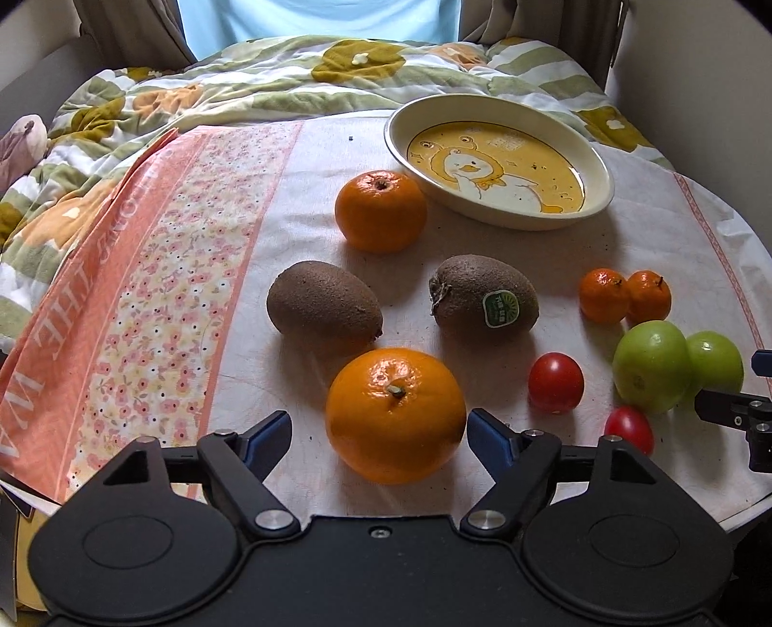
Who is nearer to the camera, the stickered kiwi at (484, 300) or the duck-print dish at (502, 159)? Answer: the stickered kiwi
What depth does the camera see the plain kiwi at (324, 307) at? Use cm. Answer: approx. 17.8 cm
I'd like to know the width of the plain kiwi at (324, 307). Use cm. Answer: approx. 6.1 cm
